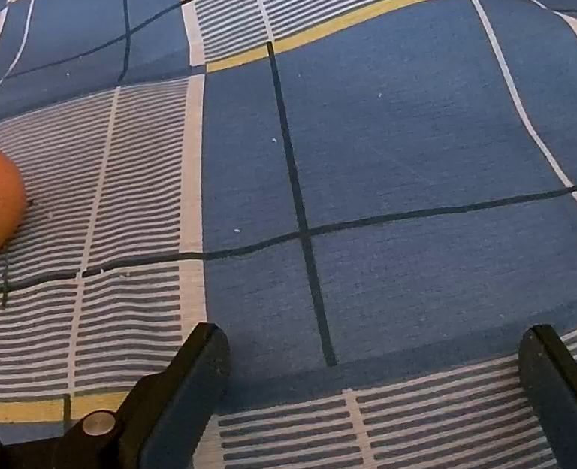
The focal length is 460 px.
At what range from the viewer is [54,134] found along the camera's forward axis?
0.648 feet

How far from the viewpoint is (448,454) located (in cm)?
9.7

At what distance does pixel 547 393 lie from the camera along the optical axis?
8.5 centimetres

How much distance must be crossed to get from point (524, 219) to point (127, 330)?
130 millimetres

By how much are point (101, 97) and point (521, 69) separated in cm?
19.5

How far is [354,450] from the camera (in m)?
0.10

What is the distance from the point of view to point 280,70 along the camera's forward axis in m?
0.20

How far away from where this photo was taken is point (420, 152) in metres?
0.16

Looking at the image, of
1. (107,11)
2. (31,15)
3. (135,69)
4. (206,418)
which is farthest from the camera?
(31,15)

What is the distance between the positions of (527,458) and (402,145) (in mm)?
116

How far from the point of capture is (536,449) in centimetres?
9.3

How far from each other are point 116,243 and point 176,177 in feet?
0.11

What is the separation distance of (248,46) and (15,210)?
0.427 feet

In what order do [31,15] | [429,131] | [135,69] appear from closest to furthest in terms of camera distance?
[429,131] < [135,69] < [31,15]

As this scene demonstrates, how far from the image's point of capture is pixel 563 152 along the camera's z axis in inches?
5.98

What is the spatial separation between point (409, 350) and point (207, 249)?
2.71 inches

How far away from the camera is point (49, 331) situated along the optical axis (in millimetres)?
134

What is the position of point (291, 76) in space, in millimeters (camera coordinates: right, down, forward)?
(0, -69, 196)

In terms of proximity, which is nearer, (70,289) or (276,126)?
(70,289)

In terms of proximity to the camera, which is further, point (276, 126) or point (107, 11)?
point (107, 11)

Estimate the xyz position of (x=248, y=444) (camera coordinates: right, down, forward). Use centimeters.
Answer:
(-1.2, 5.2, 10.6)

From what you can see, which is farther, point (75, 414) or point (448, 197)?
point (448, 197)

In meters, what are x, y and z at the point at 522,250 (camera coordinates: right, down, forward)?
(0.072, 0.006, 0.130)
